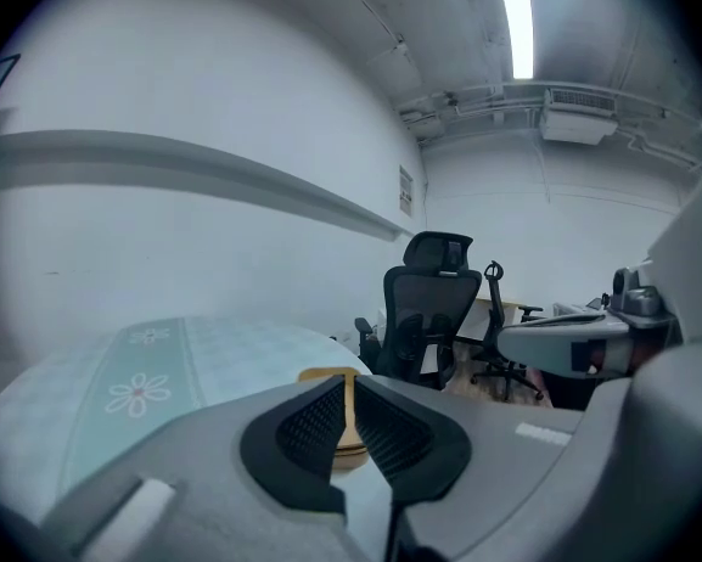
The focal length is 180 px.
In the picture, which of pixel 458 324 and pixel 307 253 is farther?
pixel 307 253

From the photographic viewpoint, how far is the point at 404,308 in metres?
0.857

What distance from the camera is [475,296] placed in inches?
34.09

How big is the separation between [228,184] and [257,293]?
61.4 centimetres

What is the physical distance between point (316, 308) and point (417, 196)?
2.271 m

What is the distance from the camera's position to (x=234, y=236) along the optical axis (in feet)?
2.761

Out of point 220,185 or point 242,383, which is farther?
point 220,185

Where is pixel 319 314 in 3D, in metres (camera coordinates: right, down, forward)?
(-0.242, 0.256, 1.370)

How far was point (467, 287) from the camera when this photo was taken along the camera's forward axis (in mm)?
835

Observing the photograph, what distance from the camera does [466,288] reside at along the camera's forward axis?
838 mm

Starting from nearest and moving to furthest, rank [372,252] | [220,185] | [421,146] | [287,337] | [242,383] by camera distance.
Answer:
[242,383]
[287,337]
[220,185]
[372,252]
[421,146]

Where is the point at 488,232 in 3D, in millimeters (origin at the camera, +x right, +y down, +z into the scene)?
(1957, -696, 2233)

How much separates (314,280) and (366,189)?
904 mm

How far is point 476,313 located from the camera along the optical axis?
7.702 ft

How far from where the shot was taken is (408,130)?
7.418 feet

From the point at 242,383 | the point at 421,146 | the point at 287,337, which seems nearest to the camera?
the point at 242,383

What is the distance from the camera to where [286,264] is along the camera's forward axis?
43.89 inches

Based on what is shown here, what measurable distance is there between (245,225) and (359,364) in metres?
0.894

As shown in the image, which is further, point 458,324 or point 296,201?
point 296,201

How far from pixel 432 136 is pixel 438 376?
3420mm

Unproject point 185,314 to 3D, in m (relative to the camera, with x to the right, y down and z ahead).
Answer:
(-0.772, 0.152, 0.671)

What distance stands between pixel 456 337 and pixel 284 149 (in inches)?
118.38

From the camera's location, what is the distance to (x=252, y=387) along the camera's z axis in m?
0.329
